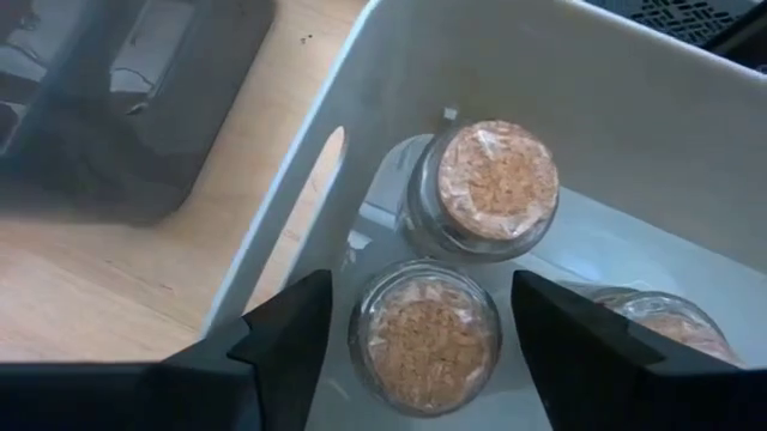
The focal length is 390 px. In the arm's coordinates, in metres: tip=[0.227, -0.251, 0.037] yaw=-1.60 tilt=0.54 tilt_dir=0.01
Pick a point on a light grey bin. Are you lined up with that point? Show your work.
Light grey bin: pixel (645, 111)
Going straight down, the gripper lands at: (421, 281)
Gap right in the image ≈ 0.057 m
Gap up in the image ≈ 0.043 m
Image right, in the arm's axes = (cos(yaw), sin(yaw)) = (cos(-1.60), sin(-1.60)) = (-0.029, -1.000)
Image up, in the arm's axes = (-sin(yaw), cos(yaw)) = (1.000, -0.029)
Move = gap right * image right + gap up * image up = 0.057 * (-0.029, -1.000) + 0.043 * (1.000, -0.029) = (0.041, -0.058) m
New position = tip + move = (0.227, -0.251) + (0.041, -0.058) = (0.268, -0.309) m
Distance to move = sqrt(0.041^2 + (-0.058)^2) = 0.071 m
Lined up (within 0.02 m)? 0.071 >= 0.02, so no
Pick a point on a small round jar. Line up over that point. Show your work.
Small round jar: pixel (659, 310)
Going straight down, the gripper lands at: (421, 281)
Gap right in the image ≈ 0.063 m
Gap up in the image ≈ -0.008 m
Image right, in the arm's axes = (cos(yaw), sin(yaw)) = (cos(-1.60), sin(-1.60)) = (-0.029, -1.000)
Image up, in the arm's axes = (-sin(yaw), cos(yaw)) = (1.000, -0.029)
Move = gap right * image right + gap up * image up = 0.063 * (-0.029, -1.000) + (-0.008) * (1.000, -0.029) = (-0.010, -0.063) m
New position = tip + move = (0.227, -0.251) + (-0.010, -0.063) = (0.217, -0.314) m
Distance to move = sqrt((-0.010)^2 + (-0.063)^2) = 0.064 m
Lined up already (within 0.02 m)? 0.064 >= 0.02, so no
